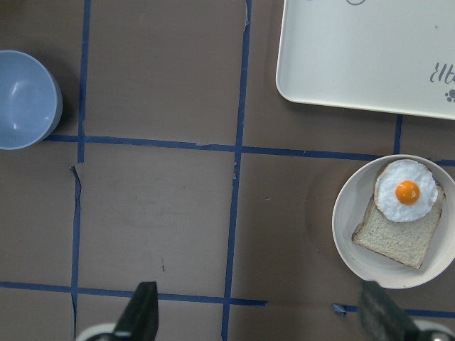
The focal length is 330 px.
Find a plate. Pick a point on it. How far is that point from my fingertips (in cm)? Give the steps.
Where the fingertips would meet: pixel (254, 289), depth ≈ 16.0 cm
Plate: pixel (370, 266), depth ≈ 50.1 cm
Ahead = object depth - fingertip depth = 50.1 - 16.0 = 34.1 cm
Right of the fingertips ≈ 20.2 cm
Down from the fingertips ≈ 8.8 cm
Total distance = sqrt(ahead^2 + right^2 + down^2) = sqrt(34.1^2 + 20.2^2 + 8.8^2) = 40.6 cm
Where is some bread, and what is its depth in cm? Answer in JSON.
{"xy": [403, 241], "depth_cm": 48.9}
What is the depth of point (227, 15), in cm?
49.2
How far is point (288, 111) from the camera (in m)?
0.500
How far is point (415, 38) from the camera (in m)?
0.490
